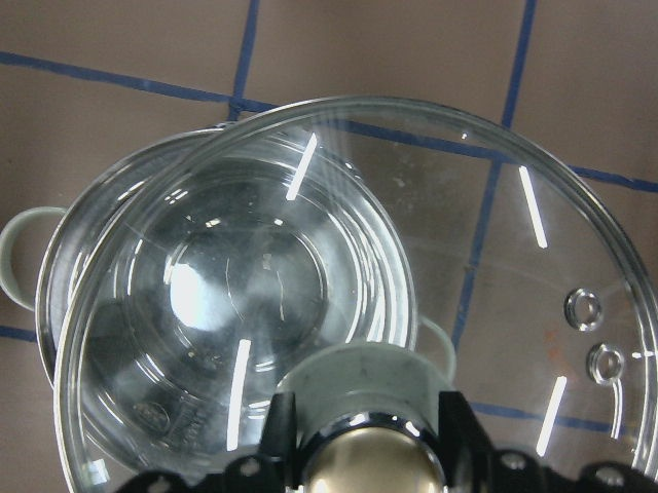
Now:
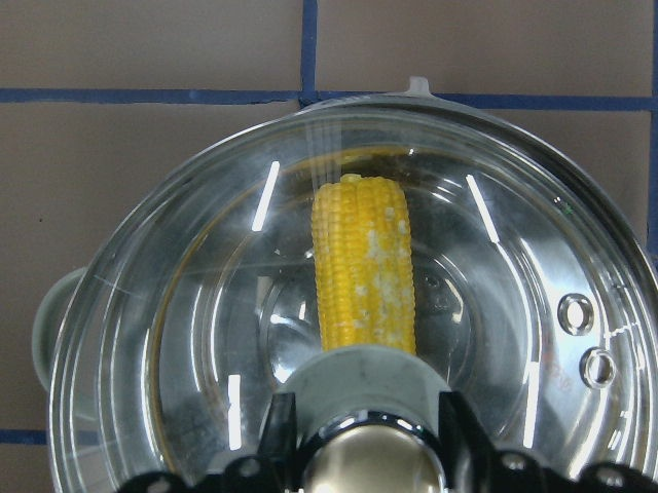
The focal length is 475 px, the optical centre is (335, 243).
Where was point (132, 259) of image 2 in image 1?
[72, 208]
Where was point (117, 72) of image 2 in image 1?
[88, 54]
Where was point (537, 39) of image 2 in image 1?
[417, 90]
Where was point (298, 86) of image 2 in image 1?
[230, 92]
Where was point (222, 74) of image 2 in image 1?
[172, 71]
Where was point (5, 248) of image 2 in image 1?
out of view
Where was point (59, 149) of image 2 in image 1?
[32, 107]
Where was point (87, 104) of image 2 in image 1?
[60, 75]
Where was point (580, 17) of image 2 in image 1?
[452, 79]
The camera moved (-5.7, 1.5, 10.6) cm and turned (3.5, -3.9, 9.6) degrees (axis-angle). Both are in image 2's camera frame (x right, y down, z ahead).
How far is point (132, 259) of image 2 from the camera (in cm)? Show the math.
Same point in image 1: (72, 208)
Lens distortion: small
Corrected for the turn = (72, 208) rotated by (-3.5, 3.9, -9.6) degrees = (113, 278)
Parallax in x = 113 - 132 = -19 px
Pixels from centre = 113 - 335 = -222 px
Depth = (focal length * move right - pixels from centre * move ahead) / parallax = (475 * (-5.7) - (-222) * 10.6) / (-19) = (-2707.5 - (-2353.2)) / (-19) = -354.3 / (-19) = 18.6 cm
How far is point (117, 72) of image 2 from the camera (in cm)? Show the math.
Same point in image 1: (88, 54)
Lens distortion: small
Corrected for the turn = (88, 54) rotated by (-3.5, 3.9, -9.6) degrees = (108, 131)
Parallax in y = 131 - 72 = 59 px
Pixels from centre = 131 - 243 = -112 px
Depth = (focal length * move down - pixels from centre * move ahead) / parallax = (475 * 1.5 - (-112) * 10.6) / 59 = (712.5 - (-1187.2)) / 59 = 1899.7 / 59 = 32.2 cm
